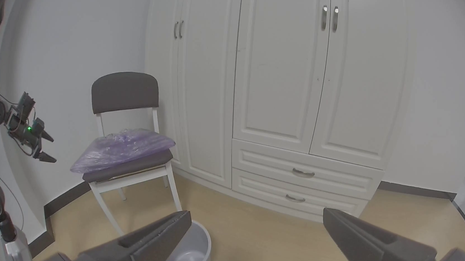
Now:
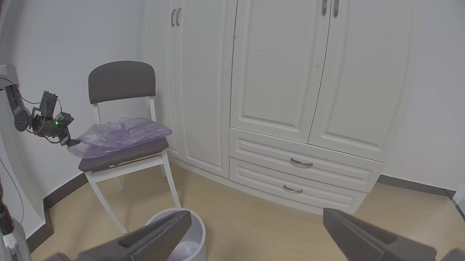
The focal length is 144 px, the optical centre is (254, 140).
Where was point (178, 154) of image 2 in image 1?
[181, 164]
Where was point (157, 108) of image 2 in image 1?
[160, 119]
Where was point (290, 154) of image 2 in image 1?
[292, 164]
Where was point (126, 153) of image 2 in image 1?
[131, 165]
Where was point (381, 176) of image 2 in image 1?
[381, 182]
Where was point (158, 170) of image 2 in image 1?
[161, 181]
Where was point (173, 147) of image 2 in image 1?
[175, 157]
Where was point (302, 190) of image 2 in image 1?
[304, 199]
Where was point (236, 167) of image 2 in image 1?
[238, 177]
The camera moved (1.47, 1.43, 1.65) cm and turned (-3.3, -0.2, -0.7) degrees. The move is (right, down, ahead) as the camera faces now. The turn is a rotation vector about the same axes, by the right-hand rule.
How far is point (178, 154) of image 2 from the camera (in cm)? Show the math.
Match in image 1: (181, 164)
Lens distortion: too large to triangulate
Depth ≈ 102.1 cm
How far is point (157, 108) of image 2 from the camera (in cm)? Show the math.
Match in image 1: (160, 119)
Lens distortion: too large to triangulate
Depth ≈ 92.7 cm
